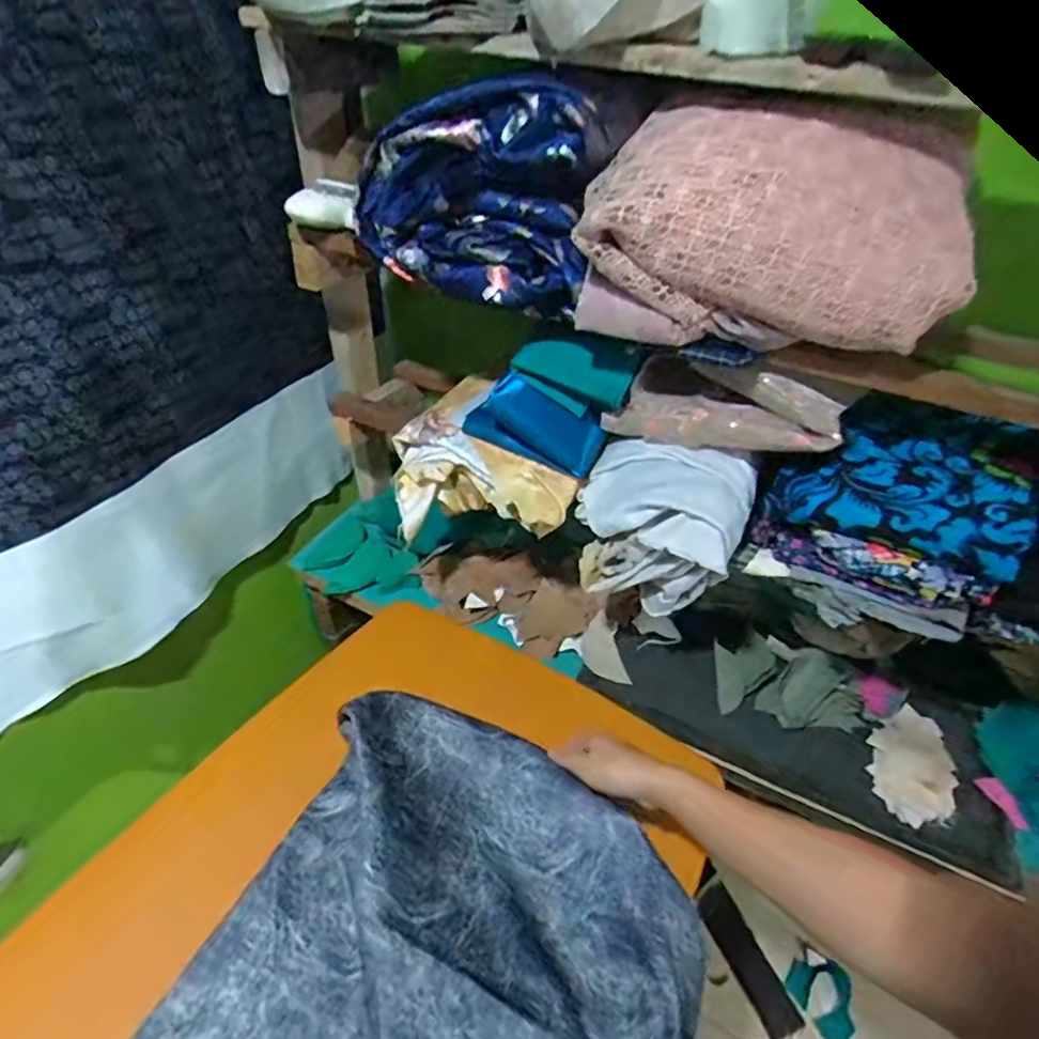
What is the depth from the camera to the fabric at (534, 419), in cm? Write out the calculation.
Opposite edges: (473, 408), (598, 458)
Real size parallel to the image plane: about 15.5 cm
Apparent size = sqrt((598 - 473)^2 + (458 - 408)^2) = 135 px
Focal length: about 620 px
Distance from the camera = focal length * real size / apparent size = 620 * 15.5 / 135 = 71.2 cm
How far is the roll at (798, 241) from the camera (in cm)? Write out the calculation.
Opposite edges: (574, 228), (975, 249)
Real size parallel to the image plane: about 35.5 cm
Apparent size = sqrt((975 - 574)^2 + (249 - 228)^2) = 402 px
Distance from the camera = focal length * real size / apparent size = 620 * 35.5 / 402 = 54.8 cm
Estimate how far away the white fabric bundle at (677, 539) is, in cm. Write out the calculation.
Opposite edges: (575, 514), (751, 514)
Real size parallel to the image plane: about 20.1 cm
Apparent size = 751 - 575 = 176 px
Distance from the camera = focal length * real size / apparent size = 620 * 20.1 / 176 = 70.8 cm
